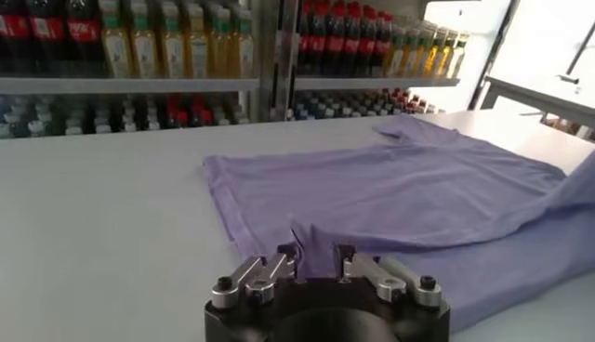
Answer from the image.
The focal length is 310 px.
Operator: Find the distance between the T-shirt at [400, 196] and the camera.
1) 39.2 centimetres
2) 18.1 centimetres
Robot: 1
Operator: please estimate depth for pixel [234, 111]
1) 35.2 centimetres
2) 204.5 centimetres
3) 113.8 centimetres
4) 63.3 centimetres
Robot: 3
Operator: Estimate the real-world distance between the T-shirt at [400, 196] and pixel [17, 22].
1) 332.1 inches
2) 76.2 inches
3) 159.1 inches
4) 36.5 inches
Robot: 4
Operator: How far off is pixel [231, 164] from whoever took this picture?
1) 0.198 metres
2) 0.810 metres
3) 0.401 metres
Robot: 3
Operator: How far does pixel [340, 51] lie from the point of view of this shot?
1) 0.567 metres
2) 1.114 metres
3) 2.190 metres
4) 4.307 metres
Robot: 2
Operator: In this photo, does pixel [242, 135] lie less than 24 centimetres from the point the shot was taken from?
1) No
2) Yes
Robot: 1
